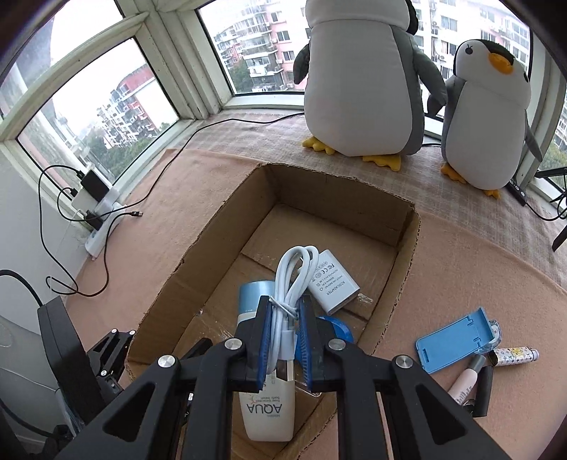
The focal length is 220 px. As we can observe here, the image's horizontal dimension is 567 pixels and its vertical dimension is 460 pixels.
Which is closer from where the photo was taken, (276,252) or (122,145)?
(276,252)

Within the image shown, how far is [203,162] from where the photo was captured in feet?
1.22

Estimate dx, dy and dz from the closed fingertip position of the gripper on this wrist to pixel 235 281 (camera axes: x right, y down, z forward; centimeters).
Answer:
(-5.3, 0.2, 10.1)

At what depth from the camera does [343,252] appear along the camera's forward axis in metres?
0.22

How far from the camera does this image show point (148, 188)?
389mm

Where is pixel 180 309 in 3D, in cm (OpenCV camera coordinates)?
(-10.5, 6.5, 19.8)

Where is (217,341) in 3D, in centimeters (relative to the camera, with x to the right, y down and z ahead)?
(-6.8, 9.7, 20.0)

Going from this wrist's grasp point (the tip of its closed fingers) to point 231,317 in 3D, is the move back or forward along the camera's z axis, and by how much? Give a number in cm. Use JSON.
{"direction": "forward", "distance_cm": 8.2}

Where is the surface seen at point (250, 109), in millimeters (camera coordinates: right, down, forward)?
(-81, -326, 447)

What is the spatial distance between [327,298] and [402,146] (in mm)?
223

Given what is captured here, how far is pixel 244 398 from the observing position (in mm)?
141

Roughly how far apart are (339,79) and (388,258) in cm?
21.3

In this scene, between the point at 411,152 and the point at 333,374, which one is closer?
the point at 333,374

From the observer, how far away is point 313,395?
0.16 meters

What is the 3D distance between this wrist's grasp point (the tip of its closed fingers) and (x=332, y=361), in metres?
0.06

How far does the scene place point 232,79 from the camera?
0.44 m

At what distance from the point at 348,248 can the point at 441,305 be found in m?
0.11

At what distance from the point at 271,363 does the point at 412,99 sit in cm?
30.0

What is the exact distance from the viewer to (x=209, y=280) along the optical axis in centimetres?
22.0

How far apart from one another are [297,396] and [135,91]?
0.66 m

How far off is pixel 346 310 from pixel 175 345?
18.4cm

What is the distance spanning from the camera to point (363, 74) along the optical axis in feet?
0.59

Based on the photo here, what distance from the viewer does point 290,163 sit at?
12.30 inches

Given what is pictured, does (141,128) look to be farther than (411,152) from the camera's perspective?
Yes

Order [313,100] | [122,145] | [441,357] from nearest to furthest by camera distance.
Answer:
1. [441,357]
2. [313,100]
3. [122,145]

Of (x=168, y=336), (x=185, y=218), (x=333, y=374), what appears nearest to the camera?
(x=333, y=374)

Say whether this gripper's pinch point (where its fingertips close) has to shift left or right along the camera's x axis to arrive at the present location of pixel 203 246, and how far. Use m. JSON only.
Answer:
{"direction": "left", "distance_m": 0.078}
